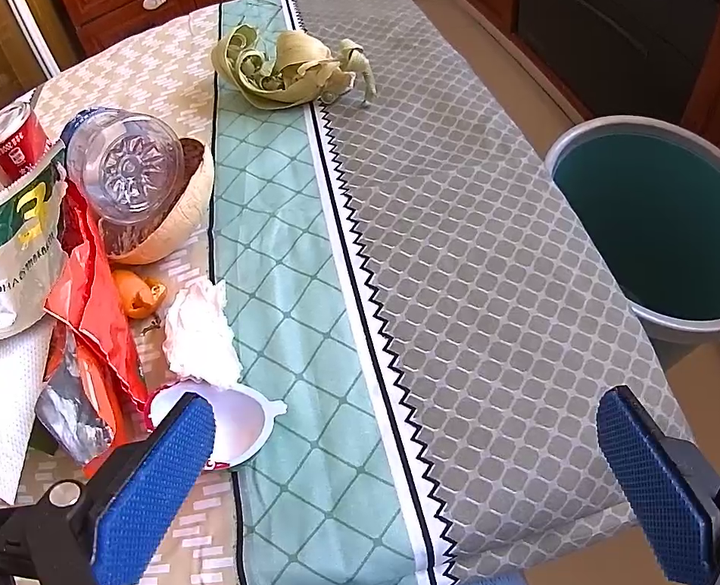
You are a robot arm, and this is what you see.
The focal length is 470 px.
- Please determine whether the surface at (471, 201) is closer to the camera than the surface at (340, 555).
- no
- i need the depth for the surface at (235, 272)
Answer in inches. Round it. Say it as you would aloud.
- eleven inches
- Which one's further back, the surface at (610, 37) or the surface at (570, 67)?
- the surface at (570, 67)
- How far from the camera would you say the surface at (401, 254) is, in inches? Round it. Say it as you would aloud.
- ten inches
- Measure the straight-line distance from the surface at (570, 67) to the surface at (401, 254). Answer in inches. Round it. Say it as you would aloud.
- thirty-four inches
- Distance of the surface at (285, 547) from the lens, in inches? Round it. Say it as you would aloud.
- seven inches
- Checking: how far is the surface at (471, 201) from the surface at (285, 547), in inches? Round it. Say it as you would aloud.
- nine inches
